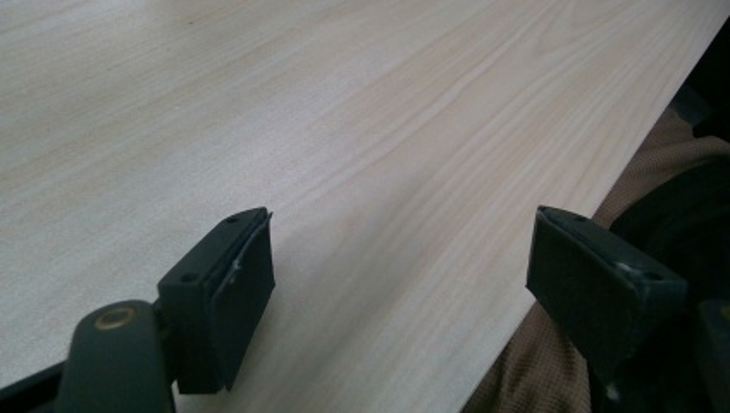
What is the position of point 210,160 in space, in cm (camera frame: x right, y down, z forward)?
(-5.2, -1.6, 12.7)

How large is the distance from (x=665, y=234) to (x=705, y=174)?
8.7cm

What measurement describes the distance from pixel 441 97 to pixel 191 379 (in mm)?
142

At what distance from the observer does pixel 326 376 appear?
11.6 cm

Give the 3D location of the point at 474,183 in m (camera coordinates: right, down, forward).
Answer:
(0.045, -0.010, 0.156)

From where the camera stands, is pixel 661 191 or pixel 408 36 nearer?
pixel 408 36

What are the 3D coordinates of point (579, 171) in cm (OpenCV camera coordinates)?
(10.1, -1.7, 17.5)

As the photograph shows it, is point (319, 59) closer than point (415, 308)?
No

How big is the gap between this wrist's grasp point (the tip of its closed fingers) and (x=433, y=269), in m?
0.03

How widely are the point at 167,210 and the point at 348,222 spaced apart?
5.9 centimetres

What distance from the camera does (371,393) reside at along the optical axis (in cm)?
11.8

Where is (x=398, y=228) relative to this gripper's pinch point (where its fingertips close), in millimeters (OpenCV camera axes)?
(3, 0, 25)

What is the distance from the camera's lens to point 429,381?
12.4 cm

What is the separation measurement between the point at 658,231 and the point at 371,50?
0.718 feet

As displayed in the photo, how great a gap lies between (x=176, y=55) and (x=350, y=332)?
0.12 meters

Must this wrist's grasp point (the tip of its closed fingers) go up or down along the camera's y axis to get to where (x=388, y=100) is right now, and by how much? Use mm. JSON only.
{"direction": "up", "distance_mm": 52}

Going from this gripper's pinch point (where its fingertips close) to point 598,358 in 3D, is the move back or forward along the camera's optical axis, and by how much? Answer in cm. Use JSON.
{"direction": "back", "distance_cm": 3.9}

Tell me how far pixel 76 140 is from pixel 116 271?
4.4 centimetres

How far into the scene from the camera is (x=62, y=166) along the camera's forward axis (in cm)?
11.3

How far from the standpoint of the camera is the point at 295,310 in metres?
0.12

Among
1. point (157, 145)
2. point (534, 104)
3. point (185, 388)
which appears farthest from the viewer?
point (534, 104)

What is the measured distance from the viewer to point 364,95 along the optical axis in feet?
0.51

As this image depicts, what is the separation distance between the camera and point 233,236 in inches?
3.09

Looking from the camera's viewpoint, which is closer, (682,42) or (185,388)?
(185,388)

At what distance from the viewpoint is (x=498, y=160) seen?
163 mm

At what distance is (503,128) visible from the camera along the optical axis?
0.17 metres

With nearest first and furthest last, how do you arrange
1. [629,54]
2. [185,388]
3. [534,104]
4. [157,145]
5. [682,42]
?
1. [185,388]
2. [157,145]
3. [534,104]
4. [629,54]
5. [682,42]
